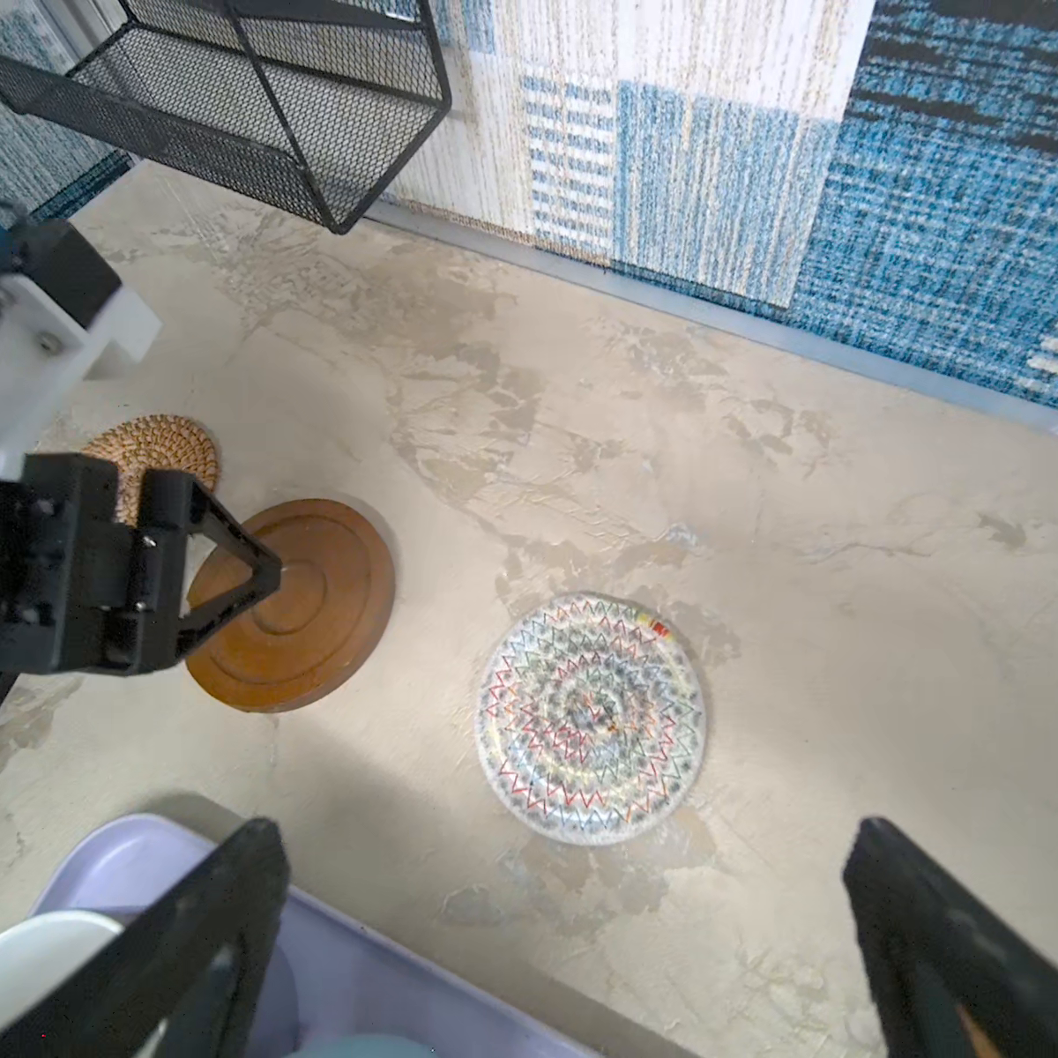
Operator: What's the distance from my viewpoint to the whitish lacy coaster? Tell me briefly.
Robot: Maybe 10.8 in.
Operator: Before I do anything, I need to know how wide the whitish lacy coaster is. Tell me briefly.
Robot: Roughly 4.1 in.
